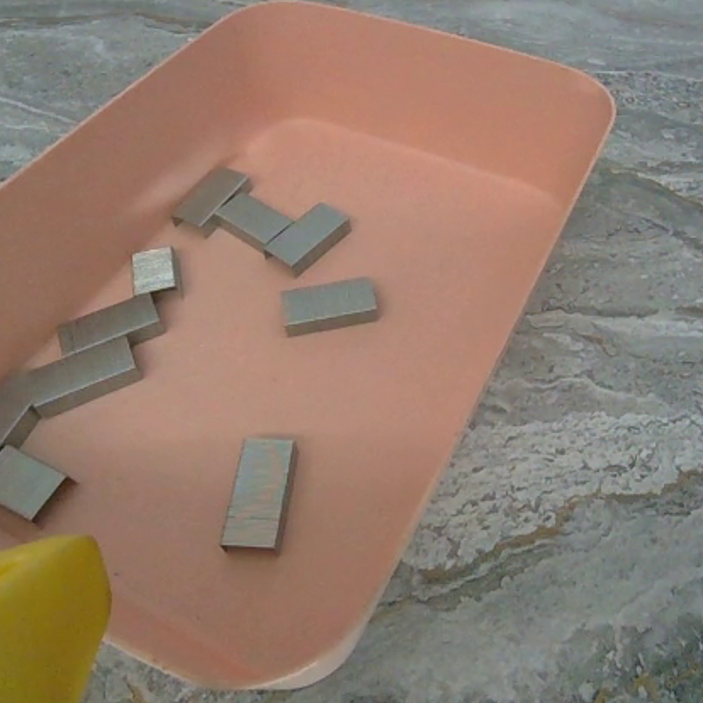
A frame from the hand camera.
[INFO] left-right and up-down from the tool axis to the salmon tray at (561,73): 3.9 cm to the right, then 5.2 cm up
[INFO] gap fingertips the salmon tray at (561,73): 15.3 cm
